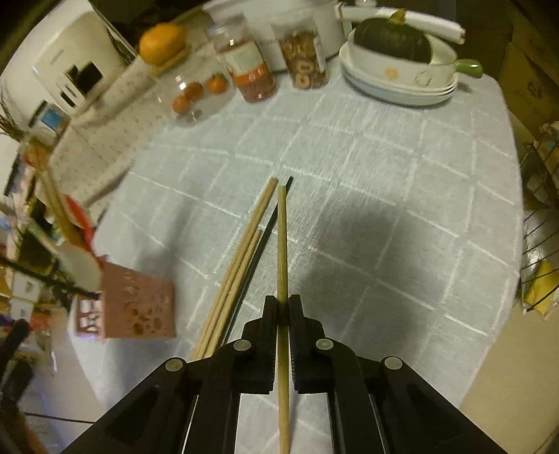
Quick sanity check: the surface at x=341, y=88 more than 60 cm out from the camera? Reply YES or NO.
NO
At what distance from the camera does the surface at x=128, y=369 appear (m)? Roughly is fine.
approximately 0.21 m
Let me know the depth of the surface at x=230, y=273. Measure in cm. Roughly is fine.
approximately 21 cm
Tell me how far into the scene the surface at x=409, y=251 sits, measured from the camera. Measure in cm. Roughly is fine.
approximately 17 cm
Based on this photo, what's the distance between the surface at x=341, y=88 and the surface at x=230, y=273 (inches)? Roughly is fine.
approximately 11 in
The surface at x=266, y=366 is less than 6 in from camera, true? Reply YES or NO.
YES
